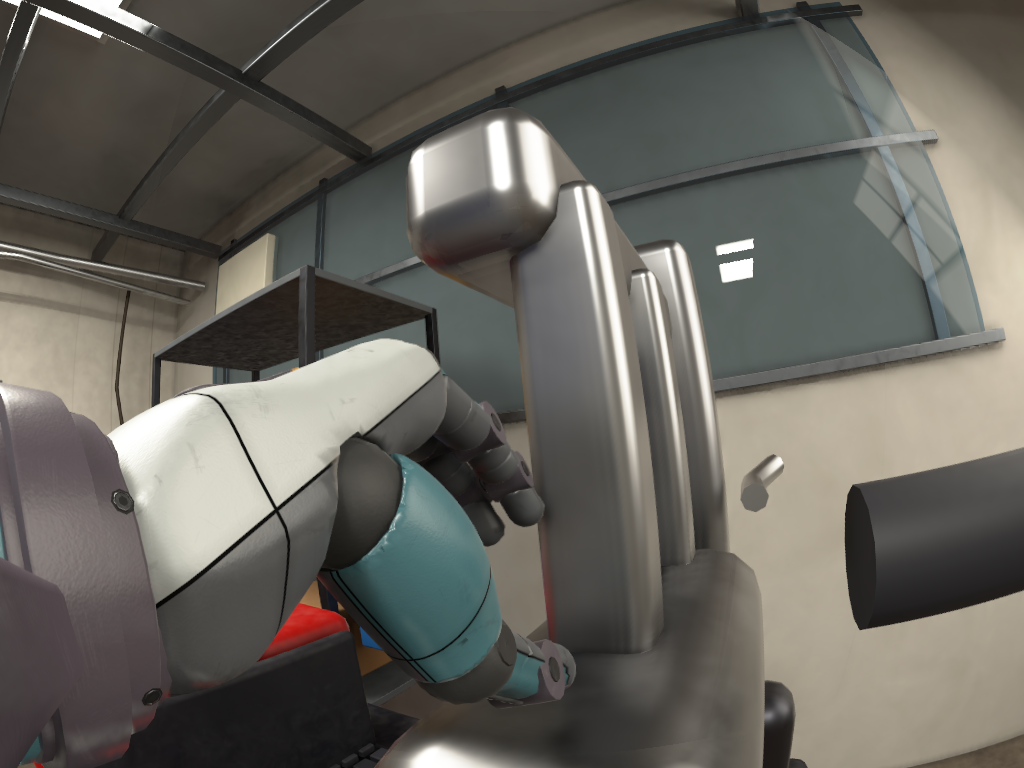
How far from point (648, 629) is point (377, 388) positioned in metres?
0.189

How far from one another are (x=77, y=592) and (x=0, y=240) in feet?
16.192

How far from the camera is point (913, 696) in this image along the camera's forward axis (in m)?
1.131

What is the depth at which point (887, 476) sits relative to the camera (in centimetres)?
134.5

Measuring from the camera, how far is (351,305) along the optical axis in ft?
5.615

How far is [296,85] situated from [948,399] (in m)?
3.675

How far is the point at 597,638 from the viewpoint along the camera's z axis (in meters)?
0.219

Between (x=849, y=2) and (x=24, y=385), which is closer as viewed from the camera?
(x=849, y=2)

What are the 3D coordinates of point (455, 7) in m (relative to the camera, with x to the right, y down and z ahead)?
(-0.300, -1.999, 1.959)

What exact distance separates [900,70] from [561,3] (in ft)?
5.789

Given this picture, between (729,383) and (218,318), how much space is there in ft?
6.495

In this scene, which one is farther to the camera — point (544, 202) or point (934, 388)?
point (934, 388)

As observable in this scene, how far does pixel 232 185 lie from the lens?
3176 millimetres

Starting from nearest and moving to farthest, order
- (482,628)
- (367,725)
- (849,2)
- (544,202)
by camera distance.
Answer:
(482,628)
(544,202)
(367,725)
(849,2)

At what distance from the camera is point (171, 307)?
3.853 m

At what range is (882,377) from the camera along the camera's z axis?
4.545ft

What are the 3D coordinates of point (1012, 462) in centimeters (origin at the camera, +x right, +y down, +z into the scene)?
(28.7, 4.5, 16.1)

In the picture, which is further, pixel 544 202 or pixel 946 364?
pixel 946 364

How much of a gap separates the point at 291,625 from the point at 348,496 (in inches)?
36.39

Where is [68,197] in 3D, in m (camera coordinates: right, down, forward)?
(-3.718, -1.564, 2.519)

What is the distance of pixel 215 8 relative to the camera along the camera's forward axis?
5.104 feet

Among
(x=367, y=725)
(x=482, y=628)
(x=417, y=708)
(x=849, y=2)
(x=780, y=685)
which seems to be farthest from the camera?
(x=417, y=708)

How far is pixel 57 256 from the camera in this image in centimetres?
253.4
